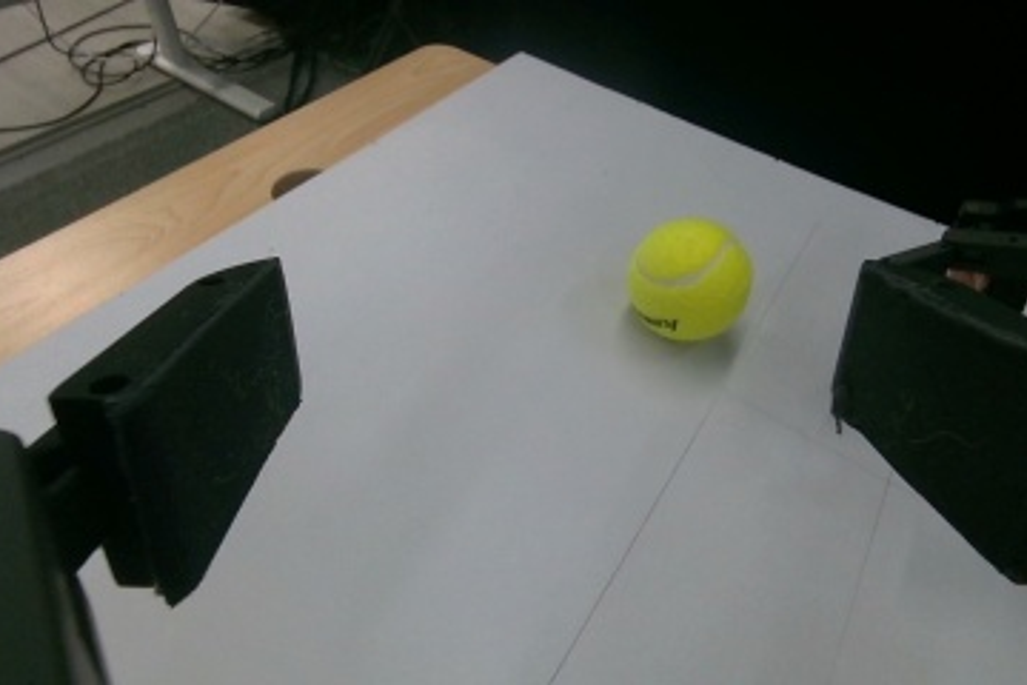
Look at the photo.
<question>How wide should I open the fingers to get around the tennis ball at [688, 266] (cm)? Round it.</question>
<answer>~6 cm</answer>
